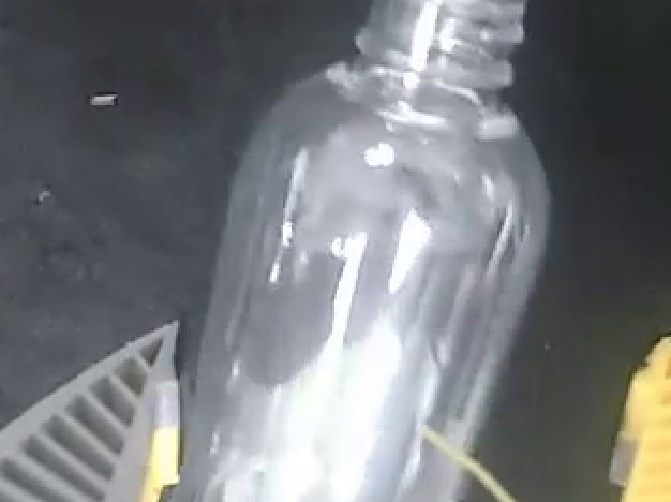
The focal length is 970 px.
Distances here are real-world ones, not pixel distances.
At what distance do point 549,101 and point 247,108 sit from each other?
0.047 metres

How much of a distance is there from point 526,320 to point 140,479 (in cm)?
8.1

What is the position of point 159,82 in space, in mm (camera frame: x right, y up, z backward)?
(-28, 26, -151)

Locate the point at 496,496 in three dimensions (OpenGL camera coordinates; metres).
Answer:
(0.029, -0.045, -0.181)

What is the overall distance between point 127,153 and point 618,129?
78 mm

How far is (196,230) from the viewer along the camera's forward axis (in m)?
0.161

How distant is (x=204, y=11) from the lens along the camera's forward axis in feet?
0.481

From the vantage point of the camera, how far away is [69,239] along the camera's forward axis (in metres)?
0.162

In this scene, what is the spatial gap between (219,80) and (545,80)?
0.165 feet

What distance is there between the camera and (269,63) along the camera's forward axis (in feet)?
0.490

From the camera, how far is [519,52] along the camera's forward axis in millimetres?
149

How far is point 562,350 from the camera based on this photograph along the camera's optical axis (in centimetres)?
16.9

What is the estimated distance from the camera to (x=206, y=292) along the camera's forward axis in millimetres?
166

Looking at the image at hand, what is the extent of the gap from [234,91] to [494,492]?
0.285 feet

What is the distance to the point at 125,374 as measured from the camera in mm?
118

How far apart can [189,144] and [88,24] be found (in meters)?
0.024

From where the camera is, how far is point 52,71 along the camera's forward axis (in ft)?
0.494

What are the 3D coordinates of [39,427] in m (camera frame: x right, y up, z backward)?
(-0.032, -0.019, -0.106)
